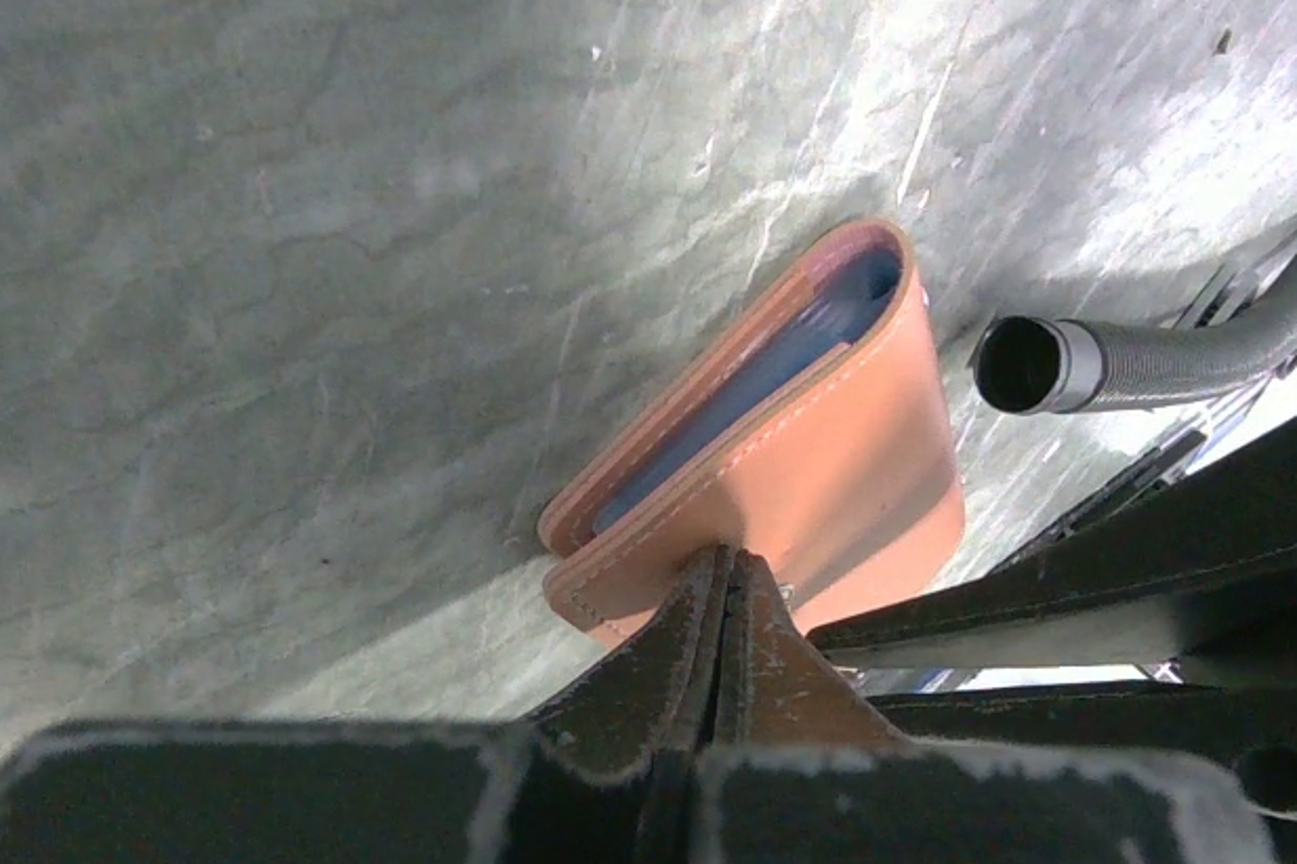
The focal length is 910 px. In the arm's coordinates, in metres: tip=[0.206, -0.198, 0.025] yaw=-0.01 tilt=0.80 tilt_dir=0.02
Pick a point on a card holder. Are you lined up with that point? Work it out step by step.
Card holder: pixel (810, 457)
Going straight down, the gripper lands at: (654, 500)
Gap right in the image ~ 0.018 m
Gap up in the image ~ 0.013 m
Image right, in the arm's axes = (cos(yaw), sin(yaw)) = (cos(-0.01), sin(-0.01)) = (1.000, -0.010)
Image up, in the arm's axes = (-sin(yaw), cos(yaw)) = (0.010, 1.000)
Move = gap right * image right + gap up * image up = 0.018 * (1.000, -0.010) + 0.013 * (0.010, 1.000) = (0.018, 0.013) m
Target = tip + move = (0.206, -0.198) + (0.018, 0.013) = (0.224, -0.185) m
Length of the move = sqrt(0.018**2 + 0.013**2) = 0.022 m
Lined up (within 0.02 m)? 0.022 >= 0.02, so no
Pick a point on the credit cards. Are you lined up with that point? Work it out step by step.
Credit cards: pixel (747, 387)
Going straight down, the gripper lands at: (654, 500)
Gap right in the image ~ 0.014 m
Gap up in the image ~ 0.024 m
Image right, in the arm's axes = (cos(yaw), sin(yaw)) = (cos(-0.01), sin(-0.01)) = (1.000, -0.010)
Image up, in the arm's axes = (-sin(yaw), cos(yaw)) = (0.010, 1.000)
Move = gap right * image right + gap up * image up = 0.014 * (1.000, -0.010) + 0.024 * (0.010, 1.000) = (0.014, 0.024) m
Target = tip + move = (0.206, -0.198) + (0.014, 0.024) = (0.220, -0.174) m
Length of the move = sqrt(0.014**2 + 0.024**2) = 0.028 m
Lined up (within 0.02 m)? 0.028 >= 0.02, so no
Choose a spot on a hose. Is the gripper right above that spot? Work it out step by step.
Hose: pixel (1188, 343)
Going straight down, the gripper lands at: (654, 500)
Gap right in the image ~ 0.190 m
Gap up in the image ~ -0.067 m (measured in the arm's xy plane; from this camera angle, the point appears above the landing spot)
Image right, in the arm's axes = (cos(yaw), sin(yaw)) = (cos(-0.01), sin(-0.01)) = (1.000, -0.010)
Image up, in the arm's axes = (-sin(yaw), cos(yaw)) = (0.010, 1.000)
Move = gap right * image right + gap up * image up = 0.190 * (1.000, -0.010) + (-0.067) * (0.010, 1.000) = (0.189, -0.069) m
Target = tip + move = (0.206, -0.198) + (0.189, -0.069) = (0.395, -0.267) m
Length of the move = sqrt(0.189**2 + (-0.069)**2) = 0.201 m
Lined up (within 0.02 m)? 0.201 >= 0.02, so no
